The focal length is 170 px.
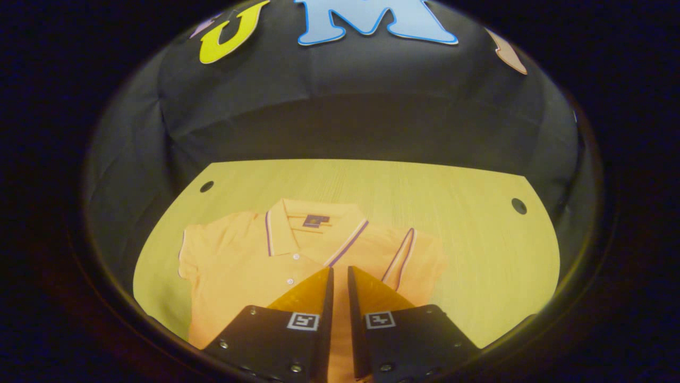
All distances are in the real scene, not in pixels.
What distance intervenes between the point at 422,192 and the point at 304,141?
1.144ft

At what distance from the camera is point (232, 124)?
442 mm

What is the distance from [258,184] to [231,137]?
0.26 m

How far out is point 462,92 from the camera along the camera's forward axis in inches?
10.24

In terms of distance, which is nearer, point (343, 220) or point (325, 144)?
point (343, 220)

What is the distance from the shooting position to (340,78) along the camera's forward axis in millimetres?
313

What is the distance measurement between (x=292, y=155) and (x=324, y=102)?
0.702 ft

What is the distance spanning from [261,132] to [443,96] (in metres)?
0.52

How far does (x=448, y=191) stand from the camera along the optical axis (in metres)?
0.34

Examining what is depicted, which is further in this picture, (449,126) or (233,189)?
(233,189)

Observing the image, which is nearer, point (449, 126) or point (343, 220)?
point (343, 220)

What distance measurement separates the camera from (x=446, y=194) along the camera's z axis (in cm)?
32.9

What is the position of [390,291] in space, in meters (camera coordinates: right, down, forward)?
(0.032, 0.070, 0.091)

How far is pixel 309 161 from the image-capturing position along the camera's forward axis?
49.5 centimetres

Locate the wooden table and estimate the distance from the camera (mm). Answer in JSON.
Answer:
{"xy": [477, 213], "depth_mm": 273}

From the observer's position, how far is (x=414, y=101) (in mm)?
320

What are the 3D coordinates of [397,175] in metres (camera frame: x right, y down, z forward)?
(0.138, -0.056, 0.400)

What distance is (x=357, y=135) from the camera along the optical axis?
0.42 metres
